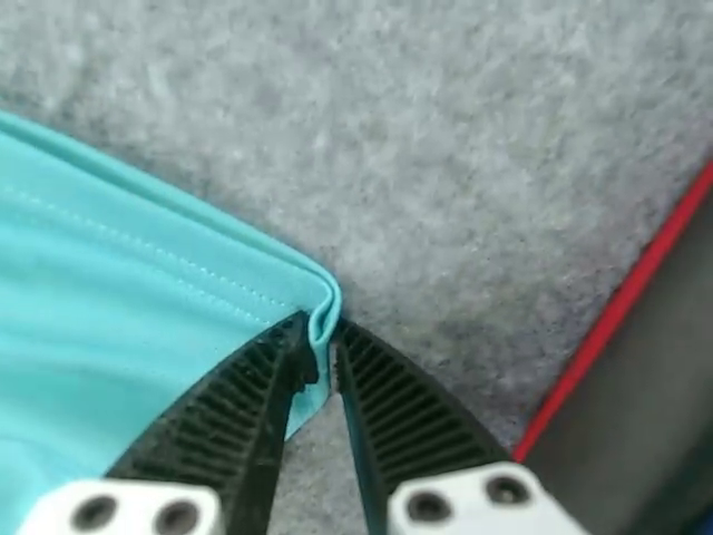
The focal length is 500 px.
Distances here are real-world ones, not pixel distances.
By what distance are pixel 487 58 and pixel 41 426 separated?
0.425 ft

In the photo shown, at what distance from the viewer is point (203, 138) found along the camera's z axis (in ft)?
0.336

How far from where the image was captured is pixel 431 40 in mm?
96

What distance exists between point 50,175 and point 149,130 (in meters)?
0.021

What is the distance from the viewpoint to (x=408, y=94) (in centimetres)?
10.0

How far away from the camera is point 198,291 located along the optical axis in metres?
0.112

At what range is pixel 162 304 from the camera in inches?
4.41

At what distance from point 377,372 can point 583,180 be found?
59 millimetres

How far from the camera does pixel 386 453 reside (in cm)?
8.7

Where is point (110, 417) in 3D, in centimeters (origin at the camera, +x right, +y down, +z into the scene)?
(-5.7, 3.7, 12.1)

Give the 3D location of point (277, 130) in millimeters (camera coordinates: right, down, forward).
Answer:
(-15, -26, 102)

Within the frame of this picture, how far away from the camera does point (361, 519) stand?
5.48 inches

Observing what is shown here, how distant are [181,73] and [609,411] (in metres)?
0.104

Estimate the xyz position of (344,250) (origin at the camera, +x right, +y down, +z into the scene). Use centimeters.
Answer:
(-0.1, -0.3, 11.1)

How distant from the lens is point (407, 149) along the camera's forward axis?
104mm

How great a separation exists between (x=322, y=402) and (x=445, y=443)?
4.3cm

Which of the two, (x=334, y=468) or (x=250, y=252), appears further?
(x=334, y=468)

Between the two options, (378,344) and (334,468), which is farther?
(334,468)

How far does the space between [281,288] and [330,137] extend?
0.034m

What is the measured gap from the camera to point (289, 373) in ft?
0.352
